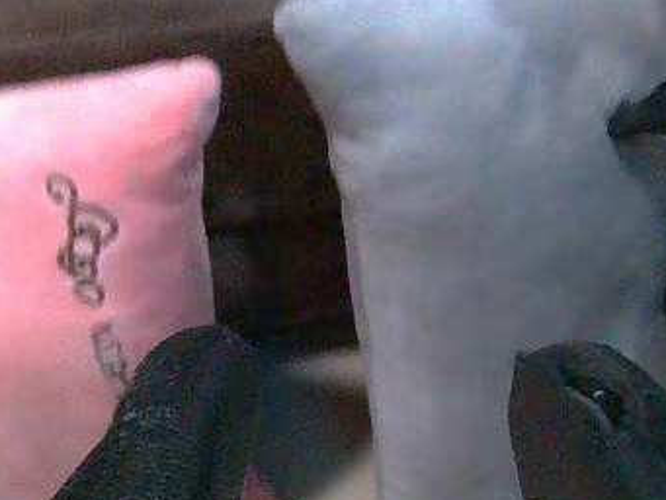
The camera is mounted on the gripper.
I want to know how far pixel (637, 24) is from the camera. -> 328 mm.
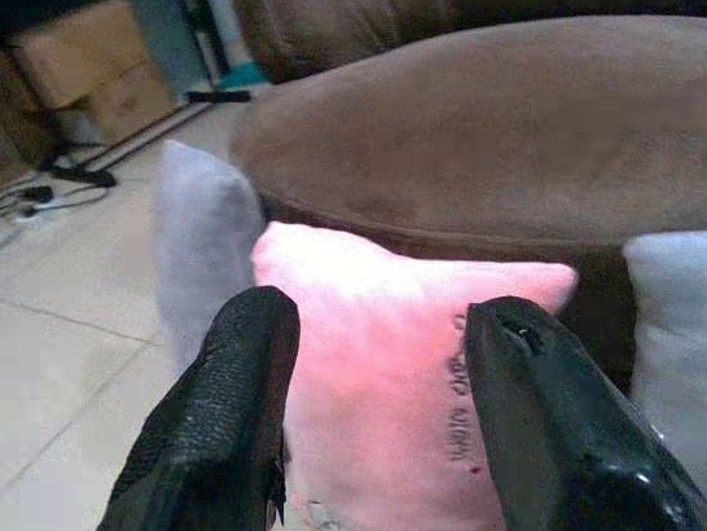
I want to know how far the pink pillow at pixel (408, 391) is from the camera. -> 394 mm.
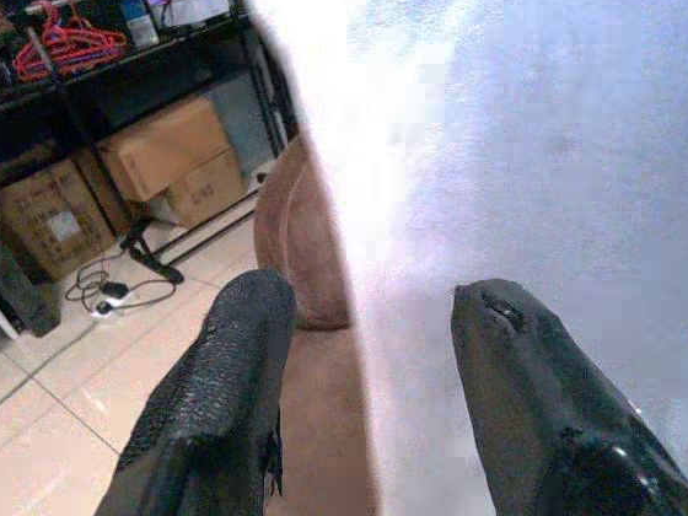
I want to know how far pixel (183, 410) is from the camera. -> 60 mm.
